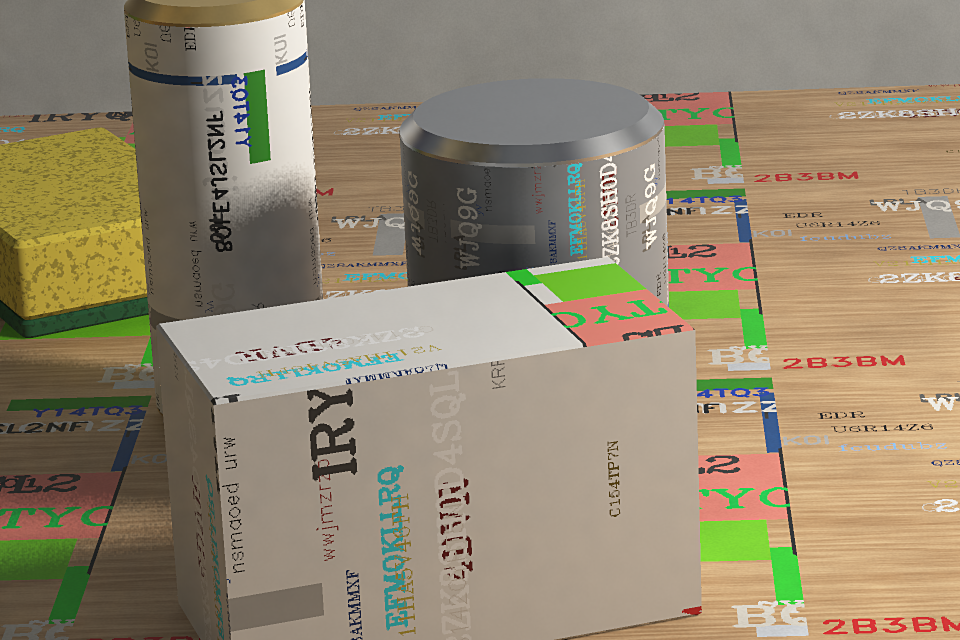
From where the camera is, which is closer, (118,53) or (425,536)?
(425,536)

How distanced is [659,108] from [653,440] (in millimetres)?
481

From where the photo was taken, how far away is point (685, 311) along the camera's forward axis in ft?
3.591

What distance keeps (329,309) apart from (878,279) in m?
0.300

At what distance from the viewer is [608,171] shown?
2.968 ft

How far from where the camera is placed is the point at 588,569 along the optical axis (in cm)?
85.8

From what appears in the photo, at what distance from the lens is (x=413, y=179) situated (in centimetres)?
92.0

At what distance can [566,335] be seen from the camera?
844mm

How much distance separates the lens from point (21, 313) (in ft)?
3.590

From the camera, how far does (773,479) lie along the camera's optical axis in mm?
958

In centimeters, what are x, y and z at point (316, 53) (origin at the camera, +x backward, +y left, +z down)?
(-154.6, 7.6, -12.4)

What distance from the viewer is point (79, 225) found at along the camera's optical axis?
1.100 m

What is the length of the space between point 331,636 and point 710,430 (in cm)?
19.3

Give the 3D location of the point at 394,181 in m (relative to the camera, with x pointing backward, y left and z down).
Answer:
(-1.243, 0.032, -0.052)

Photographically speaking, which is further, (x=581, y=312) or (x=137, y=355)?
(x=137, y=355)

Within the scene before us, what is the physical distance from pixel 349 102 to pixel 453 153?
2.140ft

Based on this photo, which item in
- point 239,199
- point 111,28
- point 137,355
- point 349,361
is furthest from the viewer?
point 111,28
